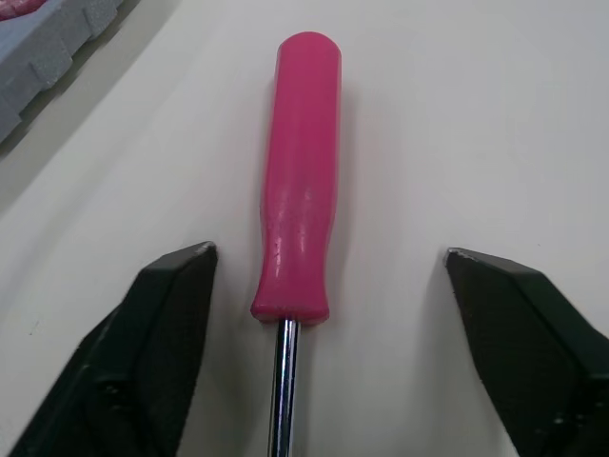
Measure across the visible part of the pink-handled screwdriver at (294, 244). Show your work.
Real size ≈ 1.5 cm
Opposite edges: (265, 243), (326, 246)
Apparent size = √((326 - 265)² + (246 - 243)²) = 61 px
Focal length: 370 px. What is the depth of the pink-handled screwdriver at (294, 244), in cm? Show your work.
Distance from the camera = focal length × real size / apparent size = 370 × 1.5 / 61 = 9.1 cm
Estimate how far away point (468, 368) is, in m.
0.090
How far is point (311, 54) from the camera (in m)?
0.106
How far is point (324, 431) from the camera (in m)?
0.084
